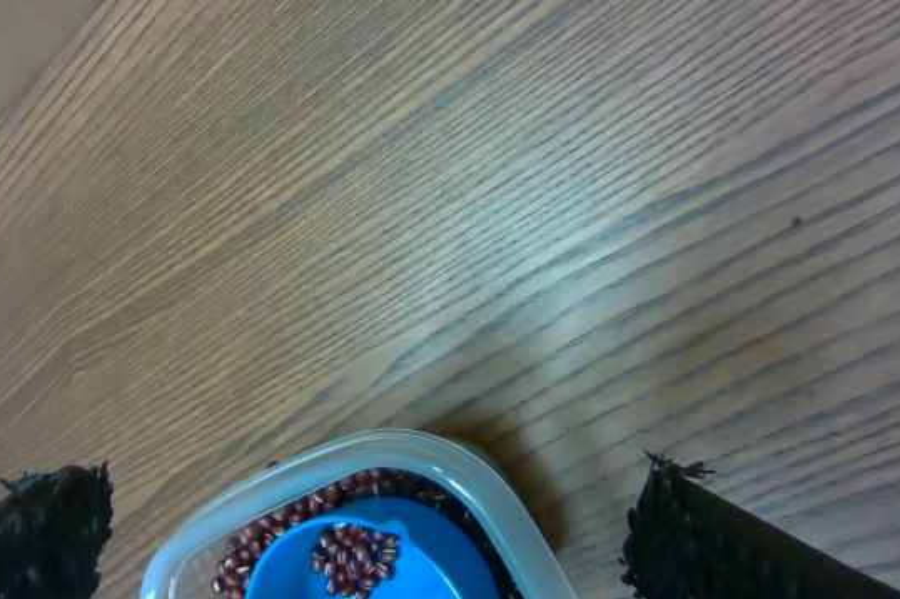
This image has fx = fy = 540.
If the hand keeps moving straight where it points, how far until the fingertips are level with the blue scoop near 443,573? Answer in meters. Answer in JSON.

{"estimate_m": 0.045}

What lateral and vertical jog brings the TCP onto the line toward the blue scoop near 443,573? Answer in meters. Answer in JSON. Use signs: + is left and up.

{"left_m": -0.020, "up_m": -0.076}

